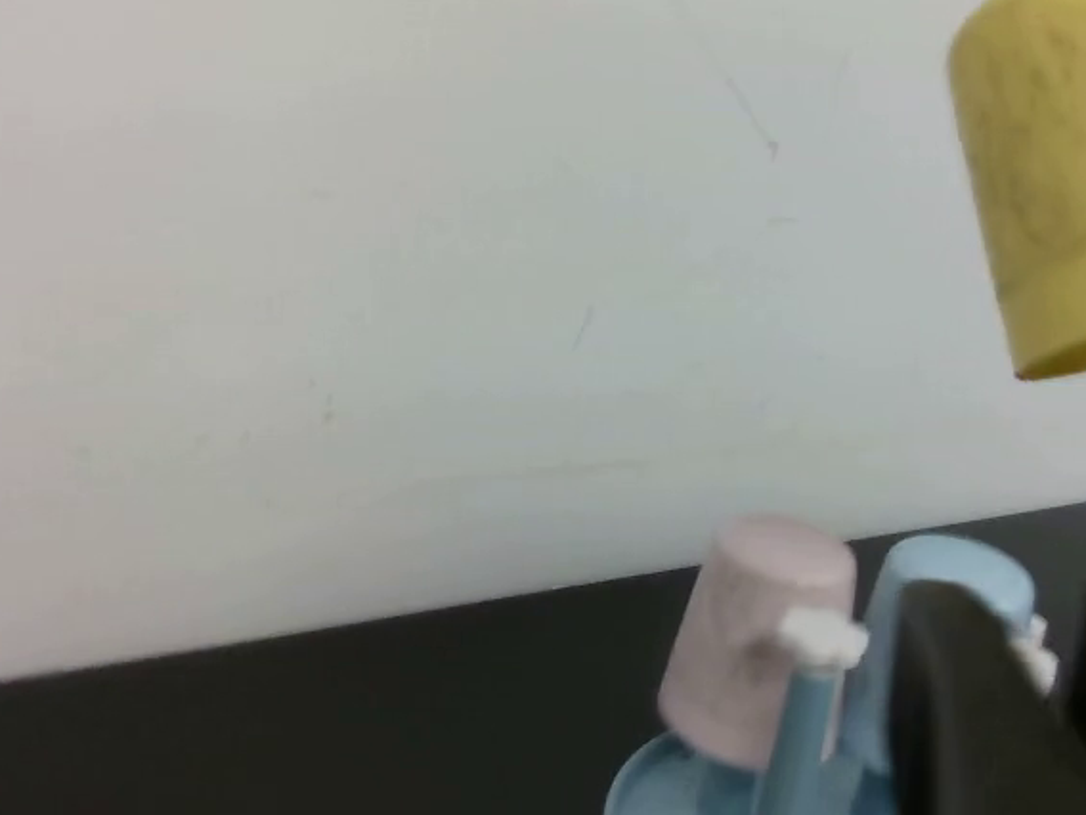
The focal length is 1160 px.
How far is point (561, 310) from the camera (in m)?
0.666
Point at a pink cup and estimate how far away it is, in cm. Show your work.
Pixel: (767, 565)
Endpoints: (696, 749), (807, 527)
Size in the image = √((807 − 696)² + (749 − 527)²) = 248 px
Real size ≈ 10.7 cm
Distance = focal length × real size / size in the image = 1160 × 10.7 / 248 = 50.0 cm
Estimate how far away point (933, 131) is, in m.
0.754
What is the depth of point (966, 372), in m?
0.866
